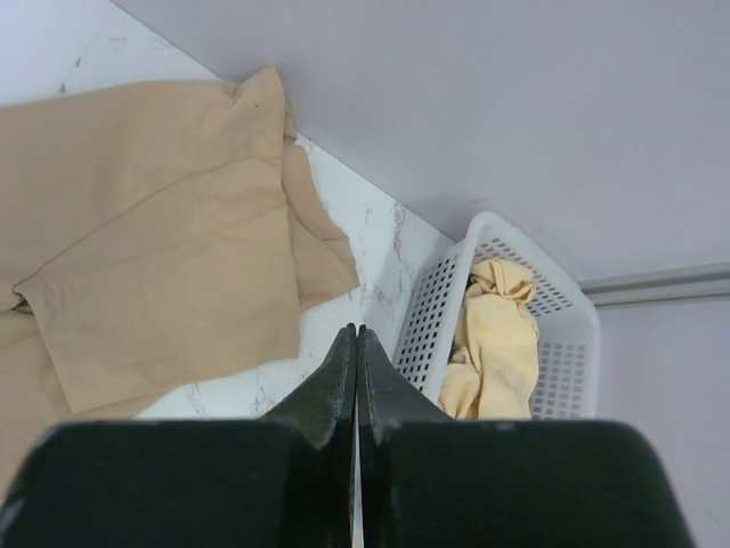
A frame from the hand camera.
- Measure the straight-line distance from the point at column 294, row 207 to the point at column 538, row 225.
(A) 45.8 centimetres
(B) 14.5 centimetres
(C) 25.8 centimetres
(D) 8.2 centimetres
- C
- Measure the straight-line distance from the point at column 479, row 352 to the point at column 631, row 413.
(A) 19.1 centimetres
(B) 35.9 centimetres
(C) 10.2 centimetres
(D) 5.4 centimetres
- A
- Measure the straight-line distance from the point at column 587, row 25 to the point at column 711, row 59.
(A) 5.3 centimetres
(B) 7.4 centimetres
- B
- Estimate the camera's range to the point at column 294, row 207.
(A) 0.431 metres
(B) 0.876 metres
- A
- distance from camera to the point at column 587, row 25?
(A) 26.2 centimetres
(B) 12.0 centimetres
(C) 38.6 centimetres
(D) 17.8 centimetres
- A
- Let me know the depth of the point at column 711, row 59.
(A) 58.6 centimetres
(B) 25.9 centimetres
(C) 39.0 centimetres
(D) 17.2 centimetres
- B
